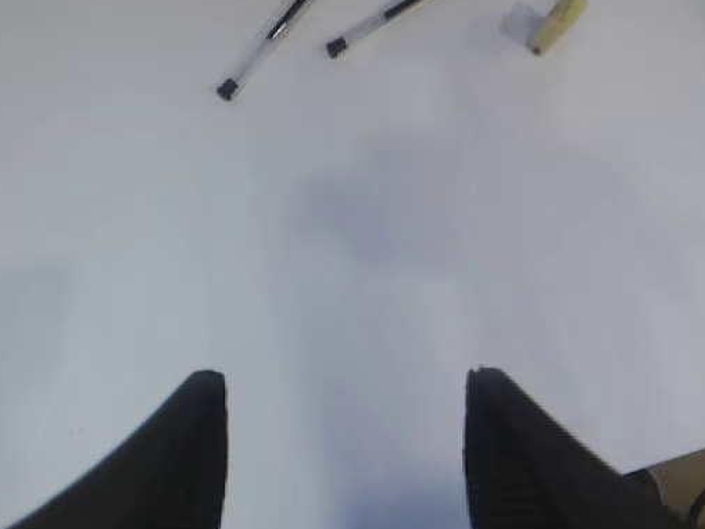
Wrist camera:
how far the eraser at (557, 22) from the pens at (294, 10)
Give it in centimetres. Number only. 13.6
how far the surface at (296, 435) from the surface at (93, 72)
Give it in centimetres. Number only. 20.7
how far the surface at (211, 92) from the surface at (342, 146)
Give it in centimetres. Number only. 7.3
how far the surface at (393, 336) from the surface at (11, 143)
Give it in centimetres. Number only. 21.0
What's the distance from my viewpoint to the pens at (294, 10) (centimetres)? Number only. 35.8
